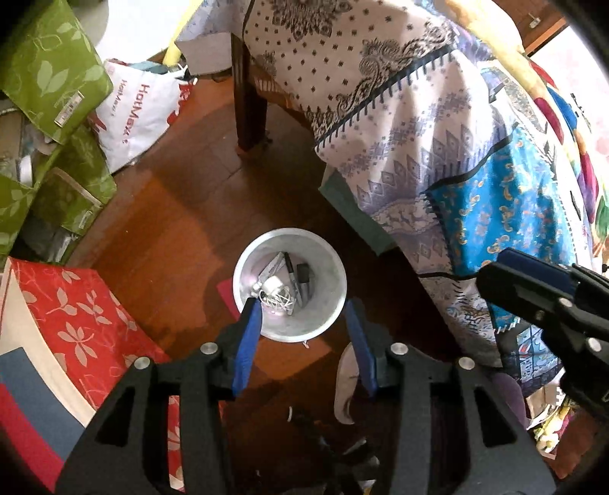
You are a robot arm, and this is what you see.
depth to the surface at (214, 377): 6.5 cm.
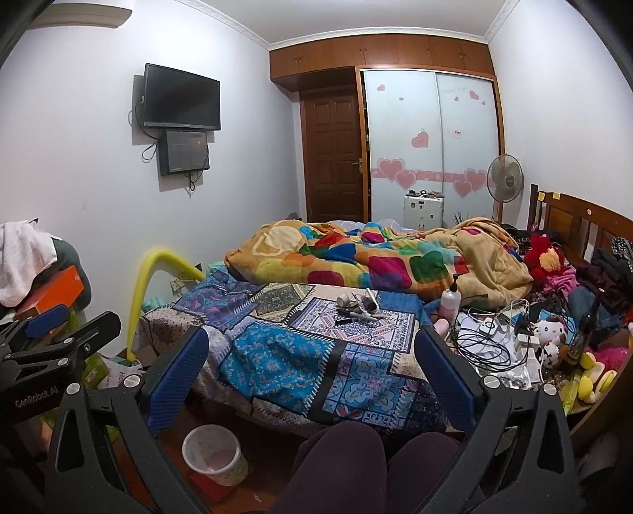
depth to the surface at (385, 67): 184.4 cm.
